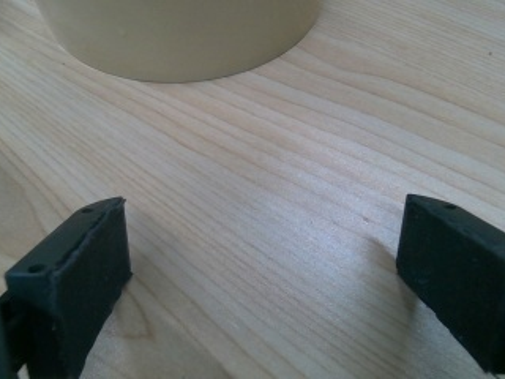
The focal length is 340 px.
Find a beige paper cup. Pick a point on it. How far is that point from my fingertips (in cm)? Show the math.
Where the fingertips would meet: pixel (261, 215), depth ≈ 11.2 cm
Beige paper cup: pixel (172, 41), depth ≈ 11.9 cm
Forward = object depth − fingertip depth = 11.9 − 11.2 = 0.7 cm
Right of the fingertips ≈ -3.0 cm
Down from the fingertips ≈ -6.0 cm
Distance = √(forward² + right² + down²) = √(0.7² + (-3.0)² + (-6.0)²) = 6.7 cm
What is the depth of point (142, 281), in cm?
9.8
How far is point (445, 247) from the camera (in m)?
0.072
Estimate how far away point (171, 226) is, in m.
0.107
